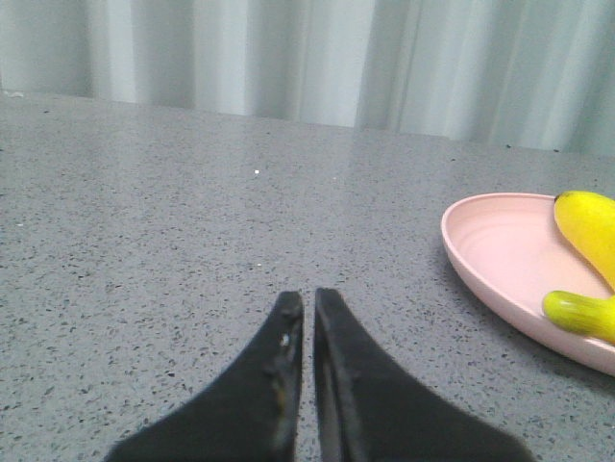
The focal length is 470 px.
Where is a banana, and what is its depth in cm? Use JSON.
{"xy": [588, 317], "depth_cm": 21.1}
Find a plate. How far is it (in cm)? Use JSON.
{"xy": [506, 249], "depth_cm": 34.0}
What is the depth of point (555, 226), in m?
0.368
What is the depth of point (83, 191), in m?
0.369
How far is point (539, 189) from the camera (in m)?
0.493
